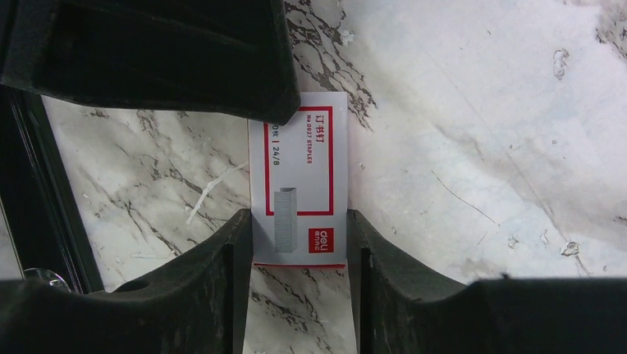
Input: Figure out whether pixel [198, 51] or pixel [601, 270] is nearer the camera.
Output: Pixel [198, 51]
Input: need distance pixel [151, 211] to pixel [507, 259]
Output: Approximately 15.6 centimetres
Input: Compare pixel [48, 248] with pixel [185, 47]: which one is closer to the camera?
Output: Pixel [185, 47]
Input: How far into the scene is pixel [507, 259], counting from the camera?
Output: Approximately 15.4 centimetres
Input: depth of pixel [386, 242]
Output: Approximately 10.4 centimetres
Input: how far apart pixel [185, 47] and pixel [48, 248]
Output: Approximately 11.6 centimetres
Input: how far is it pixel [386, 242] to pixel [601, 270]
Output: Approximately 11.7 centimetres
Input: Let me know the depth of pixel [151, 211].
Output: Approximately 15.5 centimetres
